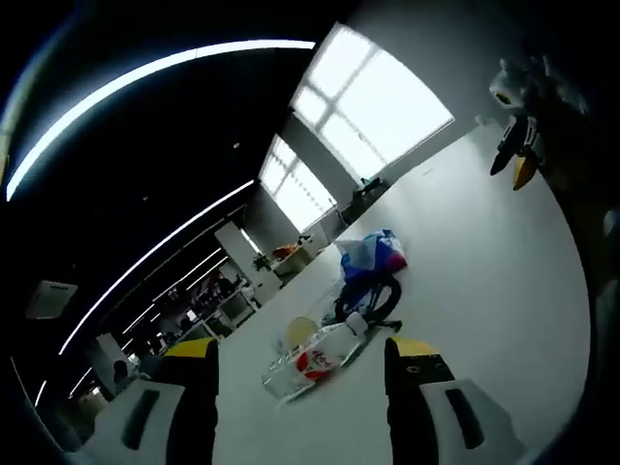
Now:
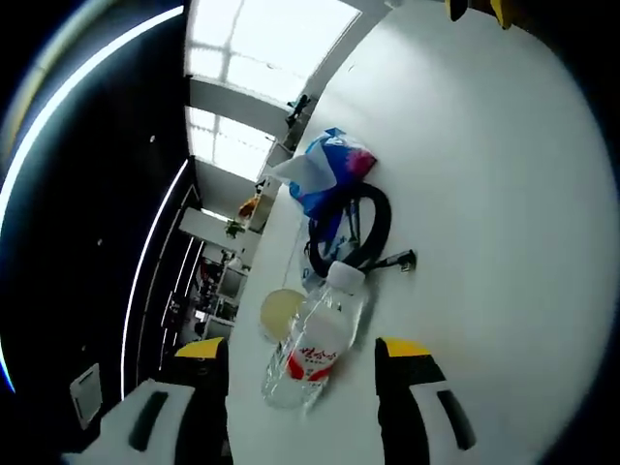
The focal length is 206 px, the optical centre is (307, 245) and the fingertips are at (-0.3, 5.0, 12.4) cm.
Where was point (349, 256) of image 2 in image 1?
[363, 314]
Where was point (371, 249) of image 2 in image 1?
[378, 315]
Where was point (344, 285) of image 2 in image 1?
[355, 326]
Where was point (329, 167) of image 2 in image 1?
[374, 256]
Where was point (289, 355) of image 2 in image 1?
[303, 351]
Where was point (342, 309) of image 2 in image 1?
[346, 340]
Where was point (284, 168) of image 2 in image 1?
[346, 243]
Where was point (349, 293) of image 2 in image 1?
[355, 333]
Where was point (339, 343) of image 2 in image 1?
[337, 358]
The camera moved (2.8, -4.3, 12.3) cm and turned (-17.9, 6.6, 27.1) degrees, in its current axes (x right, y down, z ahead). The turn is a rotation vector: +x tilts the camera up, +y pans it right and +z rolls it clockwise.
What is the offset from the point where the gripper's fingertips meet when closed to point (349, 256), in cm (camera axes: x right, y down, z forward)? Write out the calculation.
Match in image 1: (363, 314)
Lens distortion: too large to triangulate
Estimated depth ~ 21.9 cm
Right of the camera = (x - centre x) * depth / focal length = (349 - 307) * 21.9 / 206 = 4.5 cm
Down from the camera = (y - centre y) * depth / focal length = (256 - 245) * 21.9 / 206 = 1.2 cm
Offset = (right, down, depth) - fingertips = (4.5, 1.2, 21.9) - (-0.3, 5.0, 12.4) = (4.8, -3.8, 9.5) cm
Is that point where the fingertips would close? no
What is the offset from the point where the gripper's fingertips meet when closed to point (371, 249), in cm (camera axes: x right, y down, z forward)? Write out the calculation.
Match in image 1: (378, 315)
Lens distortion: too large to triangulate
Estimated depth ~ 20.0 cm
Right of the camera ~ 6.4 cm
Down from the camera ~ 0.4 cm
Offset = (right, down, depth) - fingertips = (6.4, 0.4, 20.0) - (-0.3, 5.0, 12.4) = (6.7, -4.6, 7.6) cm
Is that point where the fingertips would close? no
